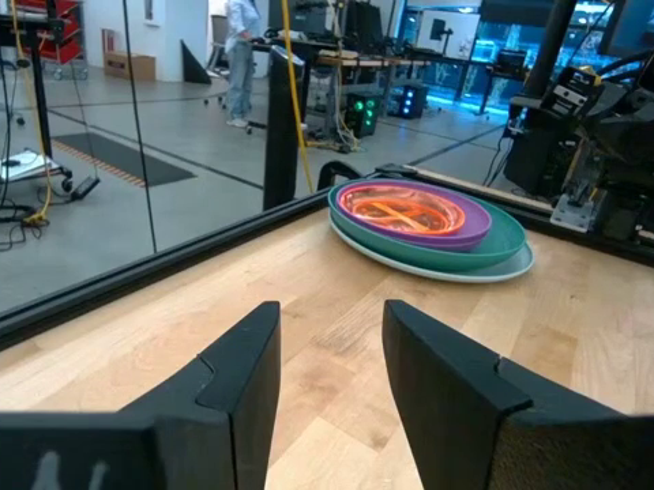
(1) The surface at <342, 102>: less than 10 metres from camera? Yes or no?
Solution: Yes
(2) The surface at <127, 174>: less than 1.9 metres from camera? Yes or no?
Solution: No
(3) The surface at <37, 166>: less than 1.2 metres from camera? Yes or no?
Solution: No
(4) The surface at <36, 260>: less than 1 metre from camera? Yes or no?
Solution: No
